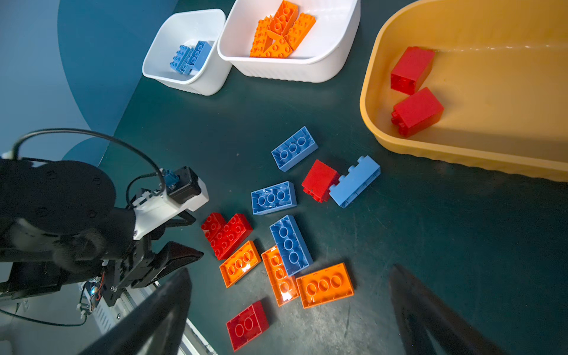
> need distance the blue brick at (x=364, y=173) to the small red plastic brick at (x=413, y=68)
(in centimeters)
13.7 centimeters
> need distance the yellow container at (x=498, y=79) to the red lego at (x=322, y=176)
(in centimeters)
22.6 centimeters
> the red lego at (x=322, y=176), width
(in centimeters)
3.3 centimeters
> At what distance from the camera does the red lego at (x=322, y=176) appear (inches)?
10.3 inches
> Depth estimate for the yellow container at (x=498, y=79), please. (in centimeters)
23.0 centimeters
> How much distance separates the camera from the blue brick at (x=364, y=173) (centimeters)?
23.9 centimeters
